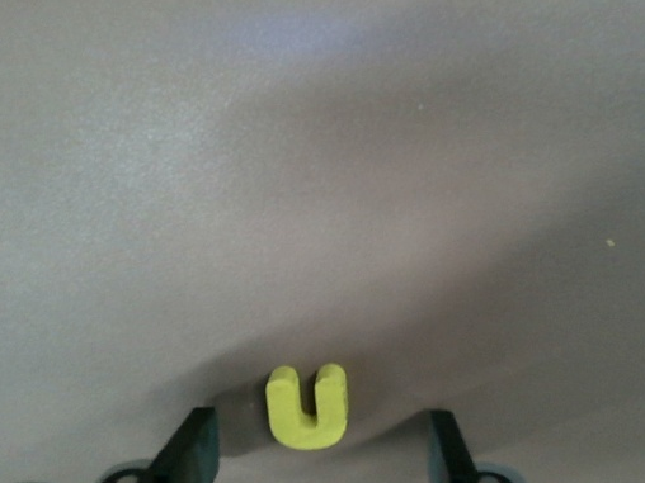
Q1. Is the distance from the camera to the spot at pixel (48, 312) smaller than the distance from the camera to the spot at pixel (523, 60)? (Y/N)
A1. N

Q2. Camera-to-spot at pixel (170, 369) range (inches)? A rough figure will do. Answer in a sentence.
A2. The spot at pixel (170, 369) is at a depth of 6 inches.

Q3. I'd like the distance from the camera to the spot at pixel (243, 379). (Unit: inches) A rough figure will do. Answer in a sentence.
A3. In camera coordinates, the spot at pixel (243, 379) has a depth of 6 inches.

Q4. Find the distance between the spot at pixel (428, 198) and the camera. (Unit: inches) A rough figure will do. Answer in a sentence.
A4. The image puts the spot at pixel (428, 198) at a depth of 5 inches.

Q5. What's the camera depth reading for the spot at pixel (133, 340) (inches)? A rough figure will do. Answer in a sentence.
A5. The estimated depth of the spot at pixel (133, 340) from the camera is 6 inches.

